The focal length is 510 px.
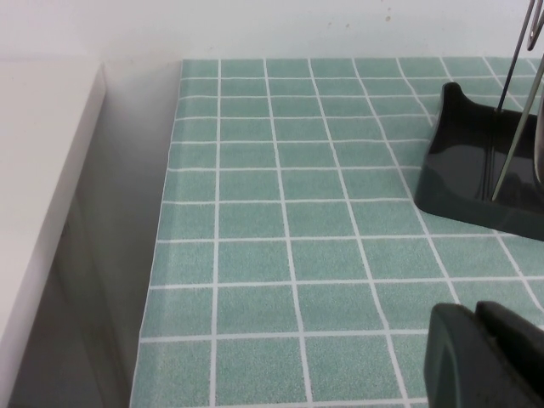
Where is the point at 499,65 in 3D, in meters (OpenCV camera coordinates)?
(0.244, -0.154, 0.547)

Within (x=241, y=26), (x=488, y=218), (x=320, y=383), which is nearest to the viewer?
(x=320, y=383)

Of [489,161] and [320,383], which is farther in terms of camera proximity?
[489,161]

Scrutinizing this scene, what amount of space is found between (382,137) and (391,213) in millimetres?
98

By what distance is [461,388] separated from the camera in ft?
0.26

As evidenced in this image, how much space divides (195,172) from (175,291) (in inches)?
4.57

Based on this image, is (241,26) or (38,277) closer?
(38,277)

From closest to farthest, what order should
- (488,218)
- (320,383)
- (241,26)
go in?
(320,383), (488,218), (241,26)

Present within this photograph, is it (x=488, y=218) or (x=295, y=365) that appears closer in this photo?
(x=295, y=365)

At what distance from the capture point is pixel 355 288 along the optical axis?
1.007 ft

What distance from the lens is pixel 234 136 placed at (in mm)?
425

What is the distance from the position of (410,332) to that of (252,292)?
9.1cm

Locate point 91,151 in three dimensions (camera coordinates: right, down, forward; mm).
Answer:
(-201, -67, 584)

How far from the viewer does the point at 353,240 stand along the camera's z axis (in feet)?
1.11

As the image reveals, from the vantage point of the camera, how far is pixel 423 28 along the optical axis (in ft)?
1.74

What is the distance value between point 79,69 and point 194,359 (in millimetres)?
358

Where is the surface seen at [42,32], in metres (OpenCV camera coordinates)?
(-0.217, -0.171, 0.495)

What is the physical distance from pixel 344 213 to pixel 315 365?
0.12 m

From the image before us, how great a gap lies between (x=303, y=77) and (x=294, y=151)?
0.424ft

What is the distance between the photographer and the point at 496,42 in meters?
0.55

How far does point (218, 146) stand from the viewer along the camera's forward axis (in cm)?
41.4

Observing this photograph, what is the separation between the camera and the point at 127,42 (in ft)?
1.67

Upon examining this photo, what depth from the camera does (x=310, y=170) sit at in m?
0.39
